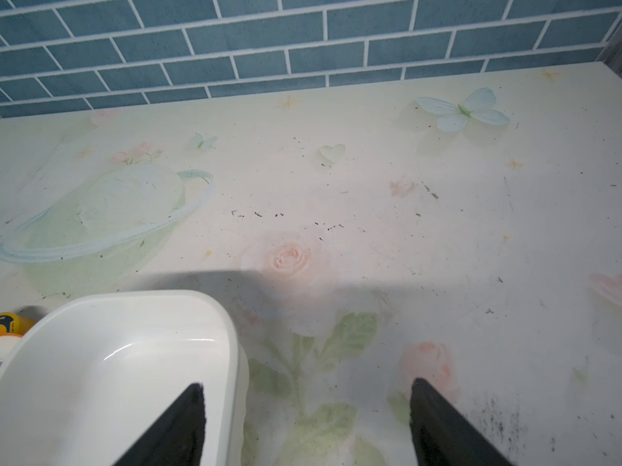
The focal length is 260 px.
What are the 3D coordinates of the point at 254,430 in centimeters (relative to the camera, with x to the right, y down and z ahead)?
(-4.3, 13.9, 19.1)

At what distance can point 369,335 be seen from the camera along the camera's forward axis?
22.5cm

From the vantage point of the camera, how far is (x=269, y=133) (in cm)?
39.6

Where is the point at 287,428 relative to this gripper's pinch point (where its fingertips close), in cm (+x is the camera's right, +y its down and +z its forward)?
(-1.4, 8.3, 9.8)

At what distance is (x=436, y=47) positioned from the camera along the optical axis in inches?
16.85

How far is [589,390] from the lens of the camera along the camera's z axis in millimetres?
194

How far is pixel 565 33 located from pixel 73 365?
70.9cm

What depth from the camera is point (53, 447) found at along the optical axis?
171 mm

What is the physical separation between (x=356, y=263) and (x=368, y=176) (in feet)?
0.380

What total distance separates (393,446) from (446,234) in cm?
18.6

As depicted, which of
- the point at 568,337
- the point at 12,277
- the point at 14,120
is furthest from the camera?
the point at 14,120

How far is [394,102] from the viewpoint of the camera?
1.349 ft

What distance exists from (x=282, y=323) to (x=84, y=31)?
538 mm

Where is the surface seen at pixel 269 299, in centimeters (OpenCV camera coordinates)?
(-4.0, 6.0, 24.9)

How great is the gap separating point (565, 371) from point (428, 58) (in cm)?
43.1

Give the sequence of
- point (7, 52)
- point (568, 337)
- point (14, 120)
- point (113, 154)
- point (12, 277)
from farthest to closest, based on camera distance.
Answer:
point (14, 120) > point (7, 52) > point (113, 154) > point (12, 277) > point (568, 337)

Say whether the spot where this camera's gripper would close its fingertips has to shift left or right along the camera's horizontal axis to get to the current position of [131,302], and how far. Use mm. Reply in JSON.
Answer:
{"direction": "left", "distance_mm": 132}

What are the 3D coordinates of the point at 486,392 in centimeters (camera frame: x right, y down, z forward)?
(13.0, 11.1, 19.7)

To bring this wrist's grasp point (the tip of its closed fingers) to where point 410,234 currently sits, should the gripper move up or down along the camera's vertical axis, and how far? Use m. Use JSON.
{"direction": "up", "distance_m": 0.052}

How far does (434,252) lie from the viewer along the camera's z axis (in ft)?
0.868

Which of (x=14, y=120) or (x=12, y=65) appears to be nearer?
(x=12, y=65)

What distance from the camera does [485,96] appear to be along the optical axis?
40.0cm

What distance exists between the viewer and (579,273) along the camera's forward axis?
24.3cm

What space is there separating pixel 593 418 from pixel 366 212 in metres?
0.225

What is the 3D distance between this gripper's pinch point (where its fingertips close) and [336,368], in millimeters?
131

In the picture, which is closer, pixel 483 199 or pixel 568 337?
pixel 568 337

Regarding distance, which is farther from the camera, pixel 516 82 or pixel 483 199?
pixel 516 82
